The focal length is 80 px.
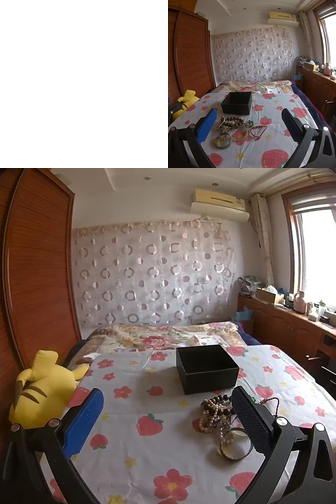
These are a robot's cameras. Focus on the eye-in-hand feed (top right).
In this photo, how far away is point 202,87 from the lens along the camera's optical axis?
109.8cm

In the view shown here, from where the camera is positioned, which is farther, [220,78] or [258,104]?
[220,78]

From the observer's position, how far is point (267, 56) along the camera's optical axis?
2031mm

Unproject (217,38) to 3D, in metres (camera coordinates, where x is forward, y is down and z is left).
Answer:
(1.943, -1.360, 1.019)

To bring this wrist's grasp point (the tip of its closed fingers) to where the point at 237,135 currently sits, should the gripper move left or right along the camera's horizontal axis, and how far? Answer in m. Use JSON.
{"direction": "left", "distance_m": 0.045}

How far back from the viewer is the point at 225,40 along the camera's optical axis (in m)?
1.950

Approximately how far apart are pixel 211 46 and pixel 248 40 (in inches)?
45.76

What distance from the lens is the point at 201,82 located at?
107.4 centimetres

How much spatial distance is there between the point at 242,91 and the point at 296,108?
3.139 feet

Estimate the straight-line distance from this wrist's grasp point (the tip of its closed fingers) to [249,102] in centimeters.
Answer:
23.2

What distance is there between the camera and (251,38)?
6.220ft

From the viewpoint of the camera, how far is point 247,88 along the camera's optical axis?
4.392 ft

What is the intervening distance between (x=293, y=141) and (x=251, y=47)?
2.155 meters

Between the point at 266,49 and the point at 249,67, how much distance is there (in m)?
0.709

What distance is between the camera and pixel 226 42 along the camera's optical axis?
6.489 ft

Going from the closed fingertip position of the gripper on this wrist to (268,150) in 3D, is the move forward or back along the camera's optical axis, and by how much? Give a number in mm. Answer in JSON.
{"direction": "forward", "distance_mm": 39}

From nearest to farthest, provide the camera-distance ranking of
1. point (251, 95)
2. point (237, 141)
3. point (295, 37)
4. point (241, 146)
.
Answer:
point (241, 146), point (237, 141), point (251, 95), point (295, 37)

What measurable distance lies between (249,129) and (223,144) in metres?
0.108

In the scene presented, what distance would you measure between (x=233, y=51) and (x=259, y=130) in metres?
2.171

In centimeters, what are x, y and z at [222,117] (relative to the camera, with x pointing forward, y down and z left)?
(27.6, 13.0, 11.3)

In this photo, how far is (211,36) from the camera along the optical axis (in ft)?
6.280

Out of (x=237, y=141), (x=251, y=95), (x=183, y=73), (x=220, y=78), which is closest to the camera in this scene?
(x=237, y=141)

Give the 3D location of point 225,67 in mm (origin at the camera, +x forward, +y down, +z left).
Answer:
(2216, -500, 779)

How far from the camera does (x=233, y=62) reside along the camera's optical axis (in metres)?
2.156

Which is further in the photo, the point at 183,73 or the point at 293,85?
the point at 293,85

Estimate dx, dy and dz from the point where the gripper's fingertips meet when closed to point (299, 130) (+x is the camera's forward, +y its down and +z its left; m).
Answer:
(-0.069, 0.003, -0.050)

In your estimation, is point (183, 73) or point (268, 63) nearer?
point (183, 73)
